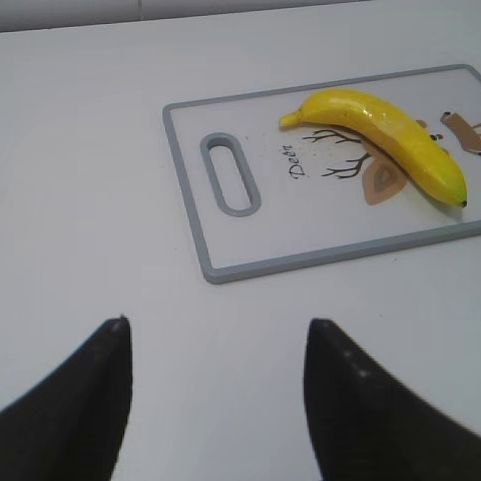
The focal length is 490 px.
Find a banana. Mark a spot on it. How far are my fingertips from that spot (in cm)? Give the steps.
Where the fingertips would meet: pixel (218, 359), depth ≈ 12.0 cm
Banana: pixel (357, 110), depth ≈ 47.5 cm
Ahead = object depth - fingertip depth = 47.5 - 12.0 = 35.5 cm
Right of the fingertips ≈ 14.0 cm
Down from the fingertips ≈ -14.4 cm
Straight-line distance = √(ahead² + right² + down²) = √(35.5² + 14.0² + (-14.4)²) = 40.8 cm
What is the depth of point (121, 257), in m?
0.410
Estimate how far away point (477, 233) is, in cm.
42.7
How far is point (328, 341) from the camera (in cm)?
10.3
